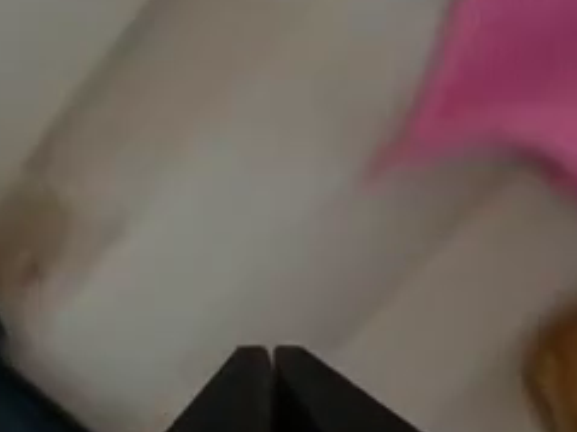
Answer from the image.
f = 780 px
Operator: Depth reading at the spot at pixel (544, 281) (millimeters)?
Robot: 301
Operator: Depth reading at the spot at pixel (136, 126) (millimeters)?
Robot: 287
Operator: Depth reading at the spot at pixel (201, 273) (millimeters)?
Robot: 301
Operator: Depth reading at the spot at pixel (558, 66) (millimeters)?
Robot: 258
Operator: Depth reading at the spot at pixel (370, 266) (millimeters)?
Robot: 300
Operator: Depth reading at the spot at pixel (293, 76) (millimeters)?
Robot: 284
Operator: What's the depth of the spot at pixel (561, 119) in this frame (millimeters)?
Robot: 233
